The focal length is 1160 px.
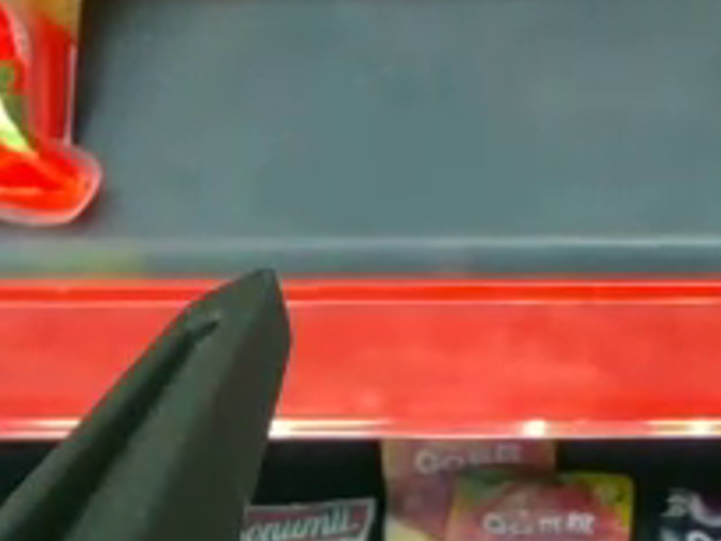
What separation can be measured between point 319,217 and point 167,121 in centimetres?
7.4

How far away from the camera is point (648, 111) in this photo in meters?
0.32

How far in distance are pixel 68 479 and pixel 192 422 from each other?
1.1cm

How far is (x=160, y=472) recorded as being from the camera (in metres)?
0.10

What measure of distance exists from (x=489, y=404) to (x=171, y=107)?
140mm

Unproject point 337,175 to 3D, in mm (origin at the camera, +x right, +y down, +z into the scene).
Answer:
(-5, -25, 321)

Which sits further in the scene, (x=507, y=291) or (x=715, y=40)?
(x=715, y=40)

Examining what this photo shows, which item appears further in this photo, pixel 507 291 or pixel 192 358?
pixel 507 291

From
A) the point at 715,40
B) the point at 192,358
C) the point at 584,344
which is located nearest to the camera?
the point at 192,358

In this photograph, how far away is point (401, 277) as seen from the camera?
11.17 inches

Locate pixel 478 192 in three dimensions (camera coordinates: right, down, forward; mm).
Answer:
(31, -20, 302)

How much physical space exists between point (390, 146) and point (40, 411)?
4.46 inches

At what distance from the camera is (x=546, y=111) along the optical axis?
330mm

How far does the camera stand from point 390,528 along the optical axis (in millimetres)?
739

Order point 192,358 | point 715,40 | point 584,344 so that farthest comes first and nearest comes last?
point 715,40 → point 584,344 → point 192,358

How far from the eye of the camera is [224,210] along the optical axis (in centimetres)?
31.5

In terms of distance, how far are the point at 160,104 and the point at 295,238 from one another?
0.09 metres

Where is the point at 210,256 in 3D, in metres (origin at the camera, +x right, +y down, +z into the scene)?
(-0.035, -0.003, 0.303)

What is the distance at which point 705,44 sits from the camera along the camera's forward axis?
34.9 centimetres

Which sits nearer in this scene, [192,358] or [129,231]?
[192,358]

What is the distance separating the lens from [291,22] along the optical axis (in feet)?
1.31

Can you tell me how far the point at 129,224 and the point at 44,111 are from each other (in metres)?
0.04

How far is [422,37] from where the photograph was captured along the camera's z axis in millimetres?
380
